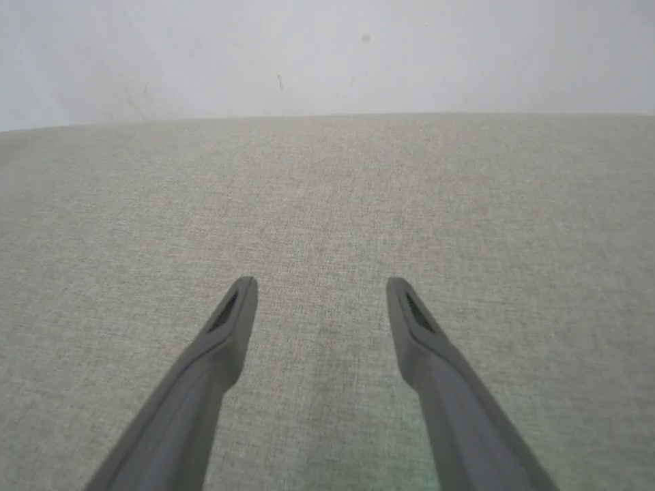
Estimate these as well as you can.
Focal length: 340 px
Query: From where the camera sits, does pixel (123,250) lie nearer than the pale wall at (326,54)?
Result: yes
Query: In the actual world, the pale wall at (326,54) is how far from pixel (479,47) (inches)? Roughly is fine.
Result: I'd say 8 inches.
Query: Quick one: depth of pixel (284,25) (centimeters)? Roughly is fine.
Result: It's roughly 43 centimeters from the lens.
